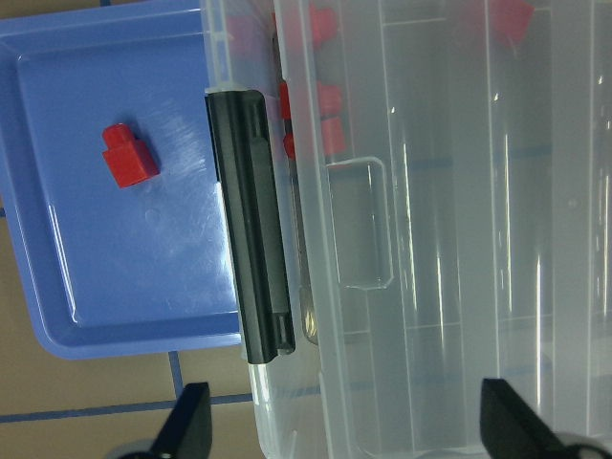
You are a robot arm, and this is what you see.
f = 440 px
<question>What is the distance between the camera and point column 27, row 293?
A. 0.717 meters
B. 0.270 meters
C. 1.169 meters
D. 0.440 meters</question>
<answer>D</answer>
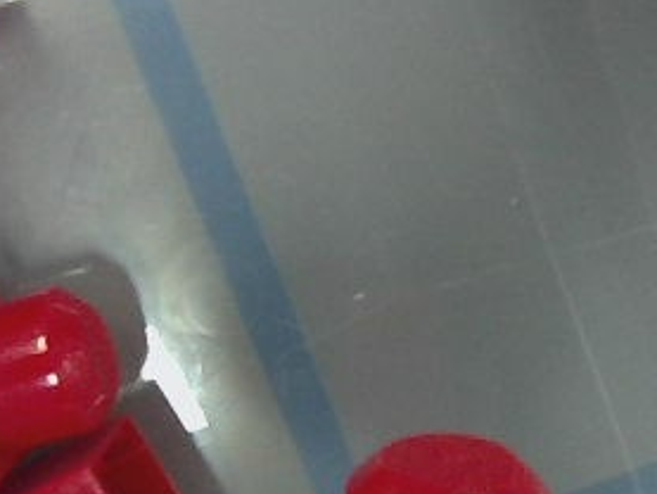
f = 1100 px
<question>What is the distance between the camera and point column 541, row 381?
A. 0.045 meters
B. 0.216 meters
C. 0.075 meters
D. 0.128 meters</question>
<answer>B</answer>
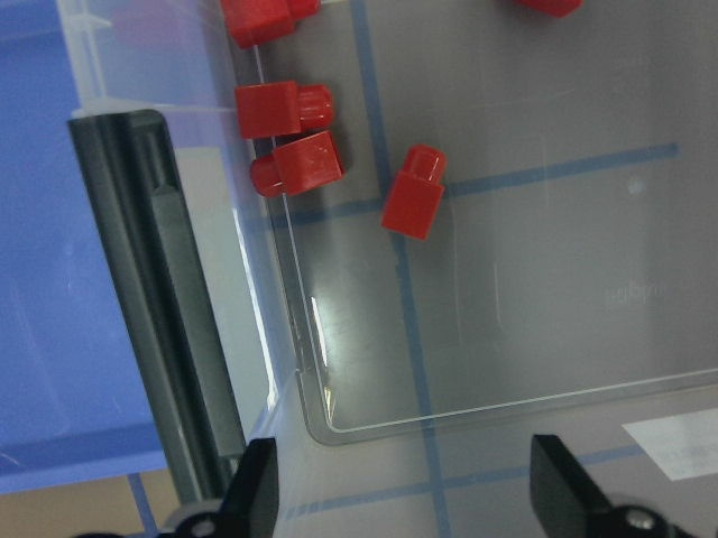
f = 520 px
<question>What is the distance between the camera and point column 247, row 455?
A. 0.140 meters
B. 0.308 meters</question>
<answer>A</answer>
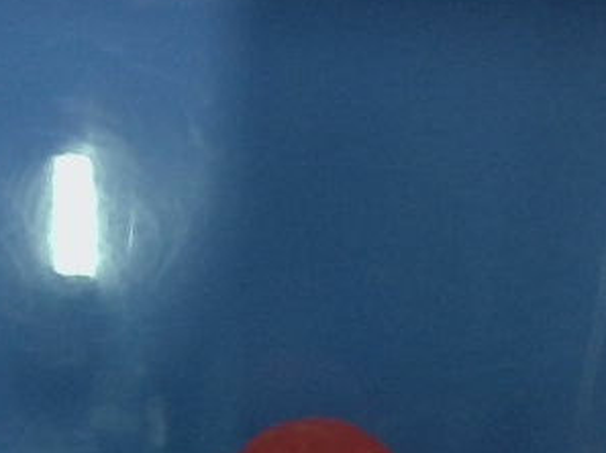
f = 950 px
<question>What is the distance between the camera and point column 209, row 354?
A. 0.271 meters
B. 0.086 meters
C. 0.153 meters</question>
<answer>C</answer>
